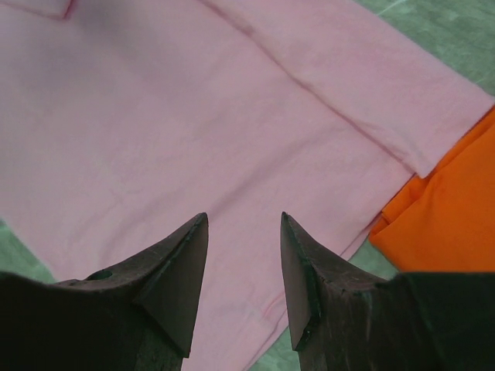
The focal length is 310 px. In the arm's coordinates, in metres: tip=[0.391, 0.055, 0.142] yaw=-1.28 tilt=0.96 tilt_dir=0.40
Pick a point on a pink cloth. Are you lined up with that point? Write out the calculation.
Pink cloth: pixel (150, 115)
Where the gripper would land if it went straight down: (272, 214)
Gap right in the image ≈ -0.120 m
Gap up in the image ≈ 0.098 m
Image right, in the arm's axes = (cos(yaw), sin(yaw)) = (cos(-1.28), sin(-1.28)) = (0.287, -0.958)
Image up, in the arm's axes = (-sin(yaw), cos(yaw)) = (0.958, 0.287)
Move = gap right · image right + gap up · image up = -0.120 · (0.287, -0.958) + 0.098 · (0.958, 0.287) = (0.059, 0.143) m
Goal = tip + move = (0.391, 0.055) + (0.059, 0.143) = (0.450, 0.198) m
Length of the move = √(0.059² + 0.143²) = 0.155 m
Lined up (within 0.02 m)? 0.155 ≥ 0.02, so no
